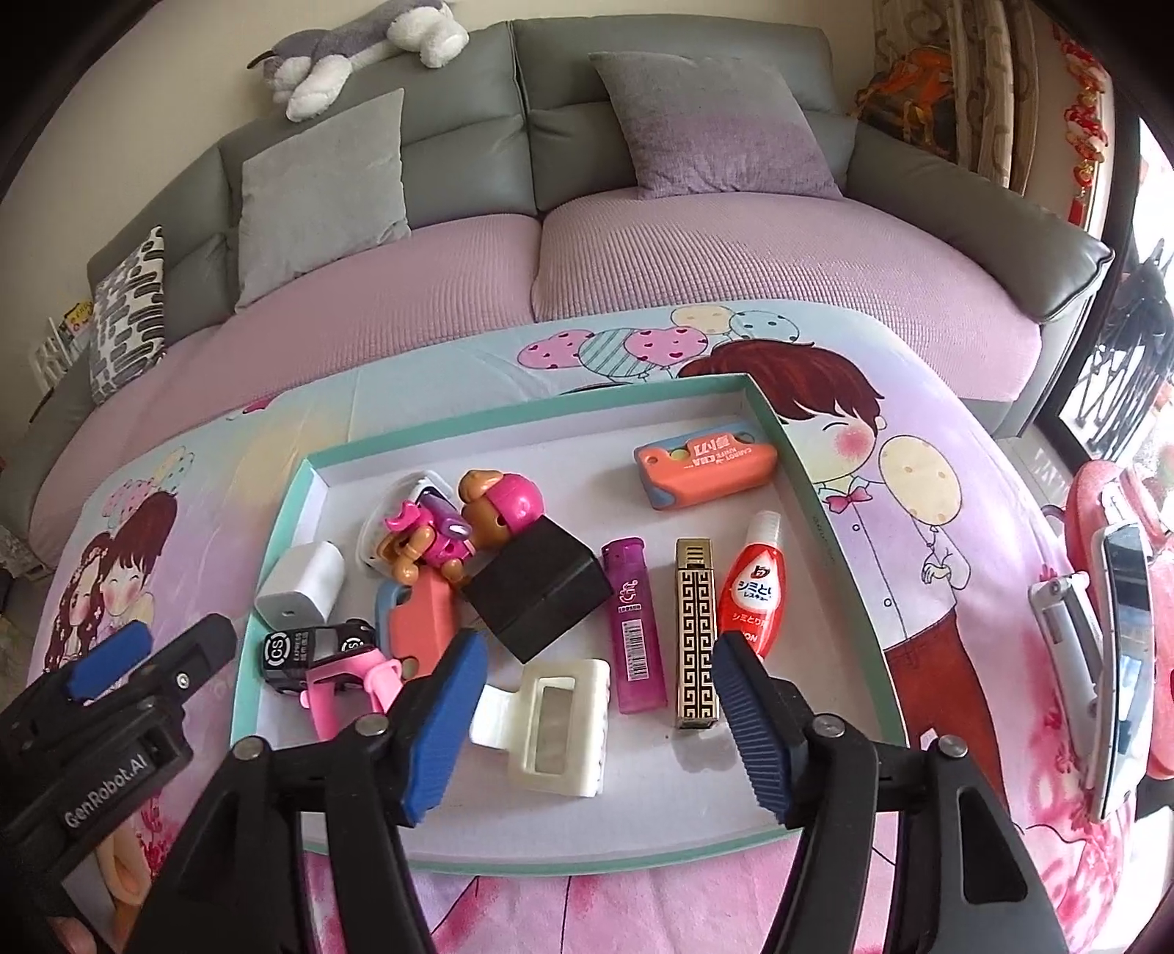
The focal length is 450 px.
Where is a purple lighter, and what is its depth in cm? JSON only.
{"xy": [637, 667], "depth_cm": 17.5}
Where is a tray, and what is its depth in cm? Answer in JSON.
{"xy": [674, 800], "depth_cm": 15.0}
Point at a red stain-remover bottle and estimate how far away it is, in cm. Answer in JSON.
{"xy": [752, 601], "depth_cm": 17.6}
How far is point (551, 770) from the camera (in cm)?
14.3
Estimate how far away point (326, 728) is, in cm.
16.6
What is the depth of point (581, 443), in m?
0.265
